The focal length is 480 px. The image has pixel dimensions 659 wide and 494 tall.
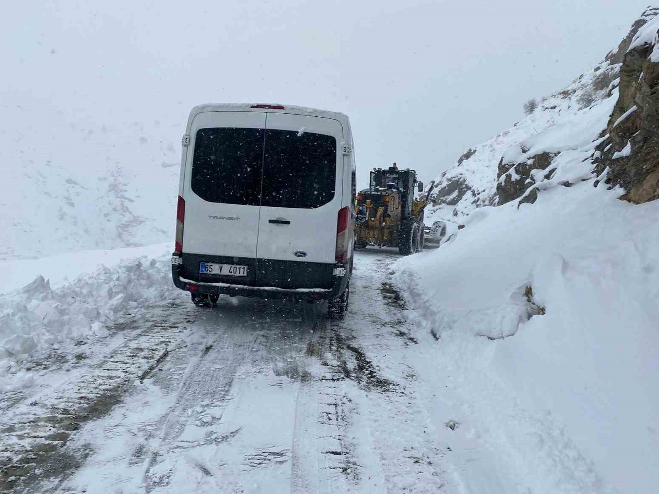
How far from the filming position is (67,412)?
335cm

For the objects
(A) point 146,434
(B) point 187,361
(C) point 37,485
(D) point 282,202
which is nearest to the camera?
(C) point 37,485

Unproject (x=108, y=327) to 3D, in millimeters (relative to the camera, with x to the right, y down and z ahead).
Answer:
(-2469, 899, 5359)

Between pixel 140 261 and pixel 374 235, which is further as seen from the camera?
pixel 374 235

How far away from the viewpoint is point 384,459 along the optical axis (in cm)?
309

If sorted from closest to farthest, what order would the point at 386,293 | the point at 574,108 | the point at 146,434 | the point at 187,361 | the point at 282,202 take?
the point at 146,434
the point at 187,361
the point at 282,202
the point at 386,293
the point at 574,108

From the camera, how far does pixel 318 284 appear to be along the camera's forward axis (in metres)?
5.51

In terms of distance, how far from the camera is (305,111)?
17.9 feet

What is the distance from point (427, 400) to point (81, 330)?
11.7 ft

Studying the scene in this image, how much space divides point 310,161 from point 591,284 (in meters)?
3.10

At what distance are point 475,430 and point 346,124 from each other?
11.8ft

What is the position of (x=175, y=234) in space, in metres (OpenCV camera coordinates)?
(-1.76, -0.14, 5.50)

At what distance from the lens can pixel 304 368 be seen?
15.0ft

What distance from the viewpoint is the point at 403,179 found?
55.3 ft

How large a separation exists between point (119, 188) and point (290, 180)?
36.3 metres

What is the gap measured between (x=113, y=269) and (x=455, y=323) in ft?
15.9

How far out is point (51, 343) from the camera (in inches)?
180

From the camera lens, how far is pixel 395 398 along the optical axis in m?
4.04

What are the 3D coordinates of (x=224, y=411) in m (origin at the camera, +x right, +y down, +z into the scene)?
(-0.77, 1.21, 3.54)

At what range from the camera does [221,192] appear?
5.40m

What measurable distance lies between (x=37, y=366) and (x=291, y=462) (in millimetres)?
2521

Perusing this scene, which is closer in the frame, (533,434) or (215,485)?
(215,485)

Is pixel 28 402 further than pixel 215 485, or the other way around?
pixel 28 402
